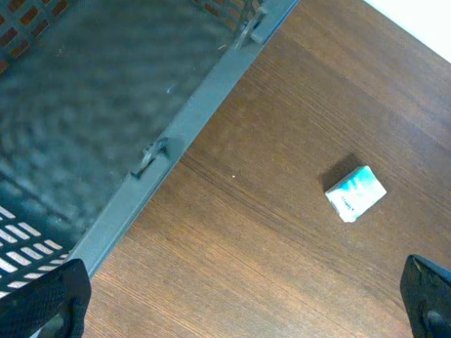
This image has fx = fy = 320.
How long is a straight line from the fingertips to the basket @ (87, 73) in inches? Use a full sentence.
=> The distance separating the basket from the fingertips is 16.6 inches.
